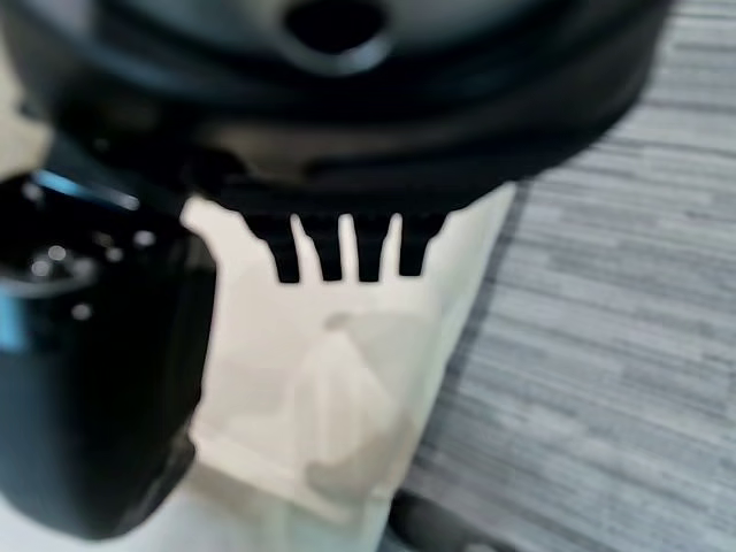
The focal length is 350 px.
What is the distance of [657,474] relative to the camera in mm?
467

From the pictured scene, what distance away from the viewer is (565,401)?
0.532 metres

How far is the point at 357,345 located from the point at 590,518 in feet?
1.508

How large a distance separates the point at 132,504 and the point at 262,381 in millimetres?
156

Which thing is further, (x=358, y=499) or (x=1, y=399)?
(x=358, y=499)

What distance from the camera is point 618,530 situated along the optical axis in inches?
17.85

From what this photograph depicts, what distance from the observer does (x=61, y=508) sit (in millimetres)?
81

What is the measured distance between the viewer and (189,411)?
9.9cm

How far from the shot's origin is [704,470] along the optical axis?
0.454 meters

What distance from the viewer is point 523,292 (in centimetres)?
62.2

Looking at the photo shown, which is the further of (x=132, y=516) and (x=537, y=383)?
(x=537, y=383)

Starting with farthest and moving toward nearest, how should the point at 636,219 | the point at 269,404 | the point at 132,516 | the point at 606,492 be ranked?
the point at 636,219 → the point at 606,492 → the point at 269,404 → the point at 132,516

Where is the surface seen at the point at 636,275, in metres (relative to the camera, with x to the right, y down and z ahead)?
(0.458, -0.023, 0.585)

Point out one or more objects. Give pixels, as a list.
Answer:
- grey striped floor [598, 346]

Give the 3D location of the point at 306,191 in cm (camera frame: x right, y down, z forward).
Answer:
(-1.2, -1.9, 6.7)

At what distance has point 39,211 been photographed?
0.065 m

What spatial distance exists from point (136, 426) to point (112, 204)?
0.051 metres

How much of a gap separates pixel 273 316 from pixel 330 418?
8.8 cm
